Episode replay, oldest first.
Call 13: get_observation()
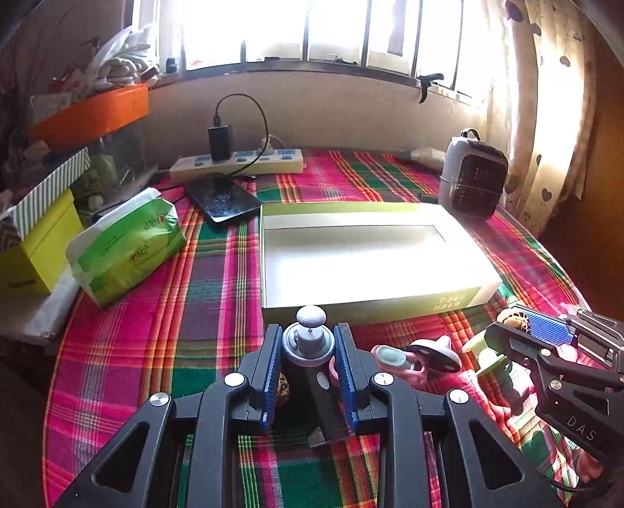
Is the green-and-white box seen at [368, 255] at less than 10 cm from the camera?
no
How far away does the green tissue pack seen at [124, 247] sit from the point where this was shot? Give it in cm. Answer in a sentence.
I'd say 20.6 cm.
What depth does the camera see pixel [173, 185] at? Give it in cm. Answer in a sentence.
That's 39.3 cm.
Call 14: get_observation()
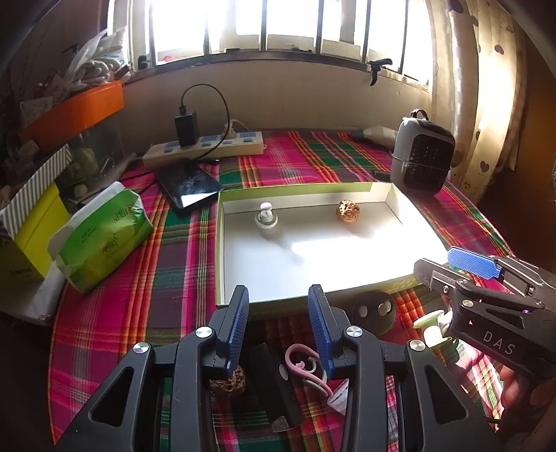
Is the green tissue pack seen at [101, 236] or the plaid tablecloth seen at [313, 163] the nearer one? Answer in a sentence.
That's the green tissue pack.
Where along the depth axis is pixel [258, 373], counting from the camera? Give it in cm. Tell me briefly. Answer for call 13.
About 7.8 cm.
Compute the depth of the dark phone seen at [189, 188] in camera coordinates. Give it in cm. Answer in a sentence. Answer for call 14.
The depth is 29.0 cm.
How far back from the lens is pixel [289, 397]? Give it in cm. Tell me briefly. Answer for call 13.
Roughly 15.3 cm from the viewpoint.
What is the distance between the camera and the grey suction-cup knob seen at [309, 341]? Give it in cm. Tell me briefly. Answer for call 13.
Somewhere near 9.8 cm.
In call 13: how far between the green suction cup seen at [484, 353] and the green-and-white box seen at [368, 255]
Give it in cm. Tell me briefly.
15.7 cm
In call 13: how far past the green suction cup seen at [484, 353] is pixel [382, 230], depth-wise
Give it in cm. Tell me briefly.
Around 14.9 cm, I think.
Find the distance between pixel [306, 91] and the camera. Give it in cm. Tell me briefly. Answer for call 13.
Looks like 47.7 cm.
